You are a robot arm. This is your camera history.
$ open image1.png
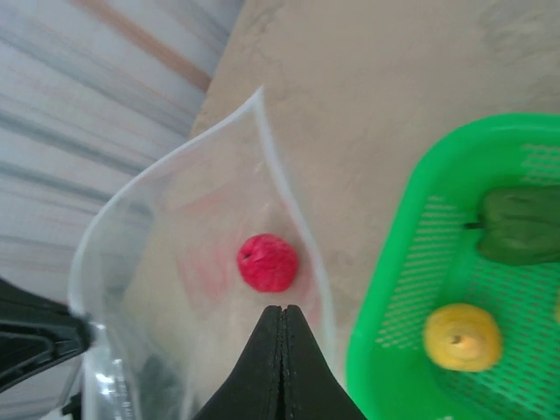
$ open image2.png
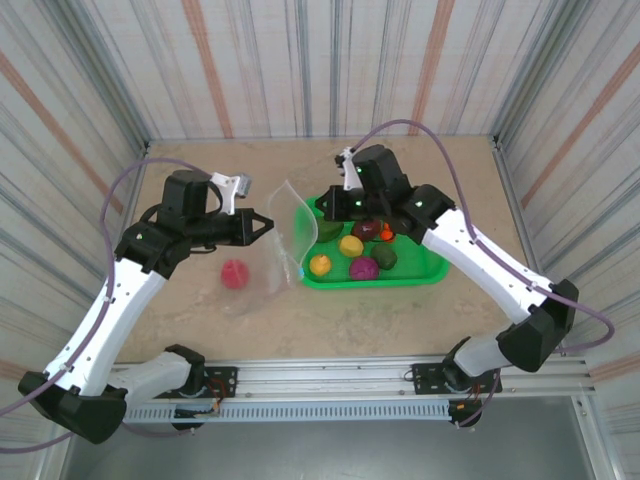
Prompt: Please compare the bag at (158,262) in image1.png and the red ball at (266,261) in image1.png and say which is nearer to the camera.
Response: the red ball

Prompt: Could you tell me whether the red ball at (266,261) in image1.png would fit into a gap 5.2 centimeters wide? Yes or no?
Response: no

